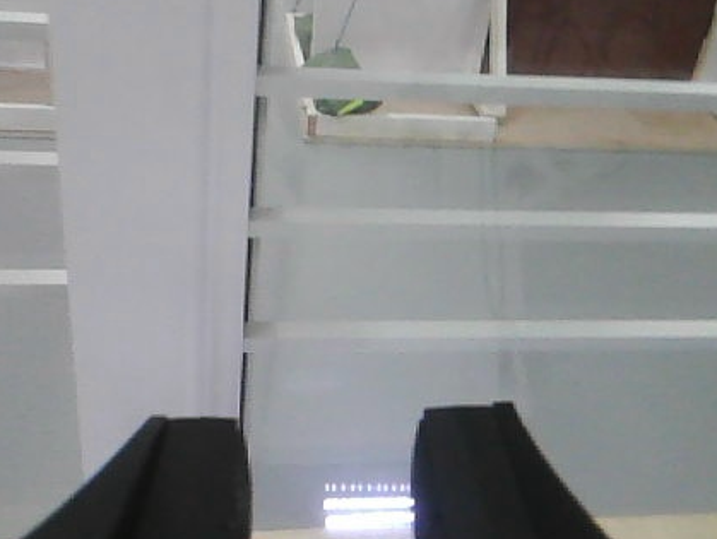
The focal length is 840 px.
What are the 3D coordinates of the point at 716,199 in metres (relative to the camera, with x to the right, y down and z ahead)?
(0.170, -0.034, 0.412)

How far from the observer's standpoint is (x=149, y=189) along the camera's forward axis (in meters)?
0.362

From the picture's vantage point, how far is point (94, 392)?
414mm

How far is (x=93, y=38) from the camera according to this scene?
0.327m

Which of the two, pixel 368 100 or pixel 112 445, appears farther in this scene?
pixel 112 445

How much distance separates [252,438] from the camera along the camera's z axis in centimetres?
46.2

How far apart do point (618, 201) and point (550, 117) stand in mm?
64

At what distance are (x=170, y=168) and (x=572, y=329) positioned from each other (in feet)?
0.719

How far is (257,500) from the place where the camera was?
490mm

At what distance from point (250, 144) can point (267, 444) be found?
18.3cm

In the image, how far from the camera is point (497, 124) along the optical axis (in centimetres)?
36.4

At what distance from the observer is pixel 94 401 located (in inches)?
16.41

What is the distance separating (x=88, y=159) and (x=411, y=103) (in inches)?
5.42

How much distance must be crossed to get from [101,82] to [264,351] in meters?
0.156

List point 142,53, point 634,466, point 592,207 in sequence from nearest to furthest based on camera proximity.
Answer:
point 142,53, point 592,207, point 634,466

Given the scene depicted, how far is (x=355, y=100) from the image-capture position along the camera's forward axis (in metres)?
0.354

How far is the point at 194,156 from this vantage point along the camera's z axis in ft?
1.171

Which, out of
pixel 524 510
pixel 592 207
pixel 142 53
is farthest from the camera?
pixel 592 207

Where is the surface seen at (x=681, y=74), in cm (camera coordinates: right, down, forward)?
(14.8, -9.0, 39.4)

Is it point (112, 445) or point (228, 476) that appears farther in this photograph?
point (112, 445)

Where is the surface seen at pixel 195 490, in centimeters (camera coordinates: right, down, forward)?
(-1.9, 2.5, 9.7)

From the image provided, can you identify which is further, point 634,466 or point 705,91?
point 634,466

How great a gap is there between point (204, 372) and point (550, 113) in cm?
20.3
